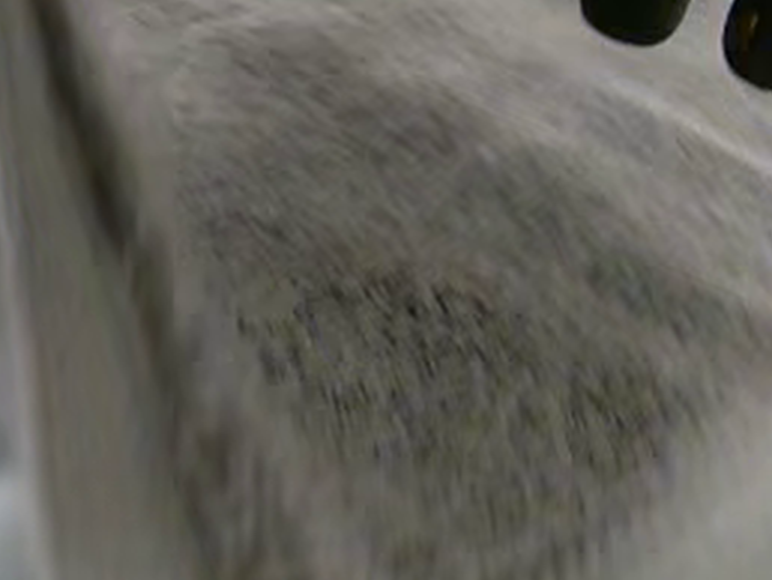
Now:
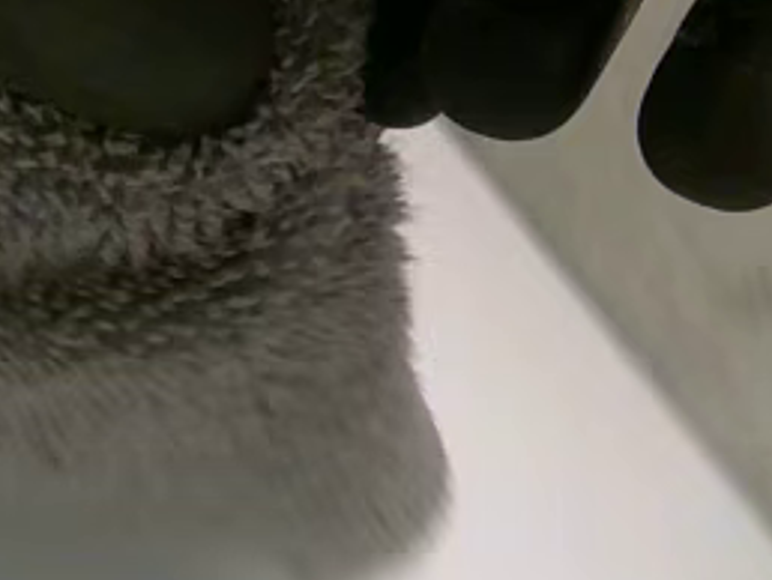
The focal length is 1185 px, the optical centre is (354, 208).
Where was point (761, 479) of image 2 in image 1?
out of view
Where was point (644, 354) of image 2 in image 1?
out of view
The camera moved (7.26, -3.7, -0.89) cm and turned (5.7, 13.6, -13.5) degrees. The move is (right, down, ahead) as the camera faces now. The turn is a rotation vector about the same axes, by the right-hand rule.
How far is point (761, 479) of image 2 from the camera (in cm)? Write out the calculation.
In image 1: out of view, so can't triangulate
Depth by eye ≈ 60.0 cm
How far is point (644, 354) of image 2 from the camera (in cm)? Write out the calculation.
In image 1: out of view, so can't triangulate
Depth by eye ≈ 62.9 cm
